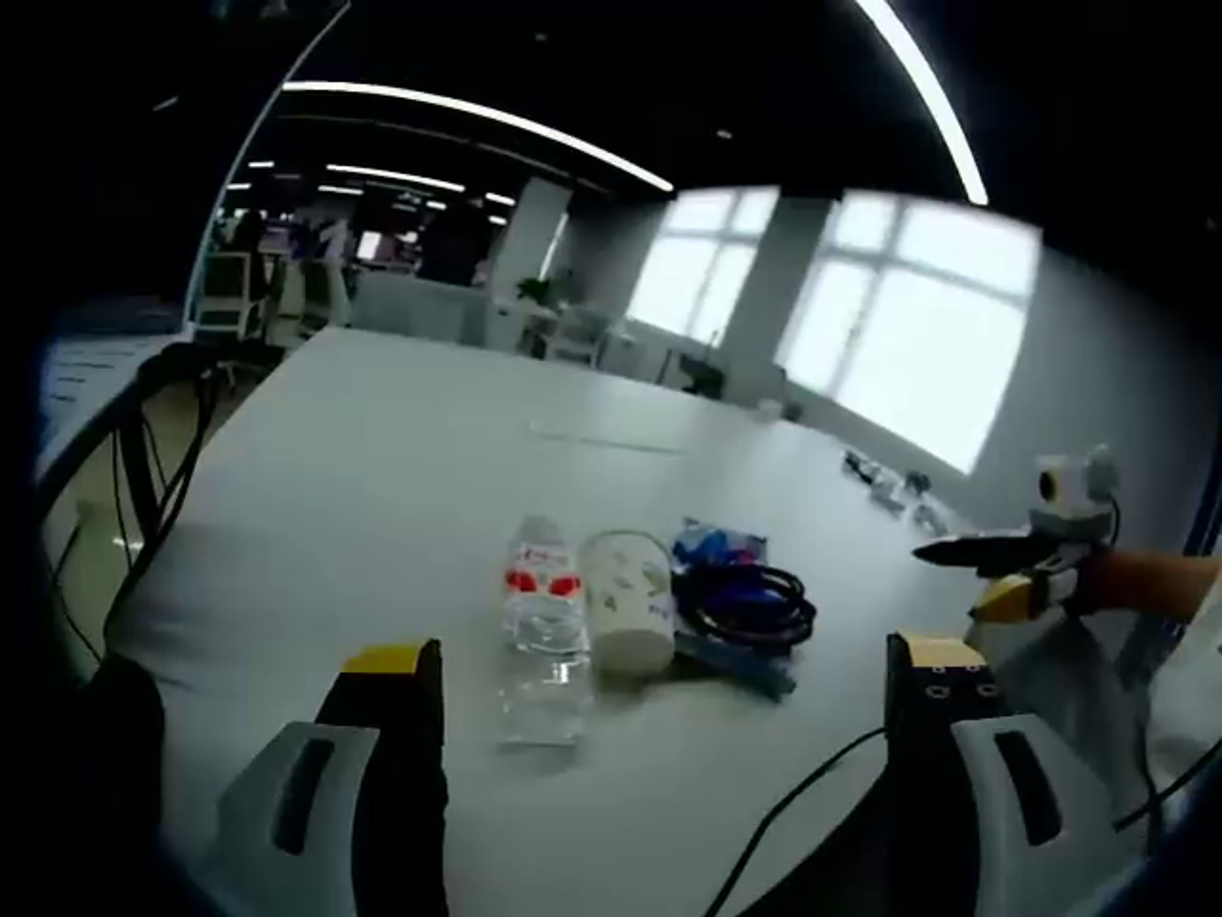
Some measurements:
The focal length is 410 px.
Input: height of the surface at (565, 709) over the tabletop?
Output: 0.027 meters
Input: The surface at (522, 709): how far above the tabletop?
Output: 0.023 meters
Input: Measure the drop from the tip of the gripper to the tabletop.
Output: 0.116 meters
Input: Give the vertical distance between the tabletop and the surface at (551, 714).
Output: 0.023 meters
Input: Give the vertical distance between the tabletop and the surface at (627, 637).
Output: 0.043 meters
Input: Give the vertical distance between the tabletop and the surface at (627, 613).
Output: 0.052 meters
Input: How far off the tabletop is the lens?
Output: 0.204 meters
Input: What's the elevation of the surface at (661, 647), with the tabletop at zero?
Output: 0.038 meters
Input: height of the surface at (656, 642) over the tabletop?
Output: 0.042 meters
